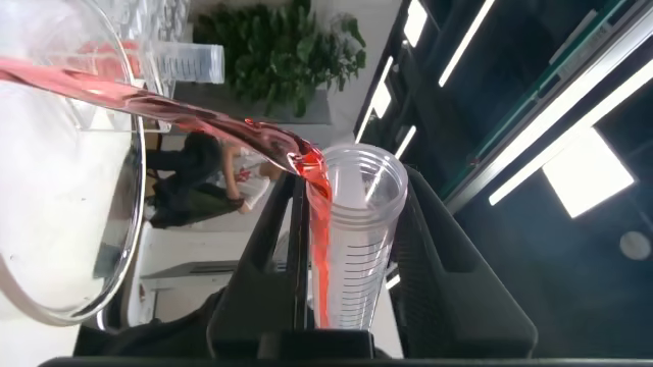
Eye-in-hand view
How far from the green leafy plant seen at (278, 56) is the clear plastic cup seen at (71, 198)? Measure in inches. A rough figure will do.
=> Around 97 inches, point to point.
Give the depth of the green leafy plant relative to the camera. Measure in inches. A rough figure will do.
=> I'd estimate 99 inches.
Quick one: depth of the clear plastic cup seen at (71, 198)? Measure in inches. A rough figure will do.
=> I'd say 11 inches.
